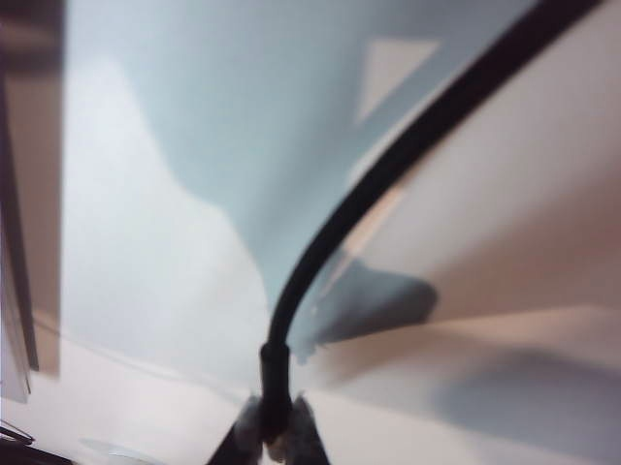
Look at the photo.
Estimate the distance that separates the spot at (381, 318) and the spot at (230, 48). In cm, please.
~6.3 centimetres
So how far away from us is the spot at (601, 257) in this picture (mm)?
~67 millimetres
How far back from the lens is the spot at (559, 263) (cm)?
~7.0 centimetres
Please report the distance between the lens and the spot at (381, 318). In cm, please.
~9.5 centimetres
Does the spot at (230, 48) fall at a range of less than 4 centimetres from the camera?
nope
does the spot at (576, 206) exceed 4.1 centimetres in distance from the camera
yep
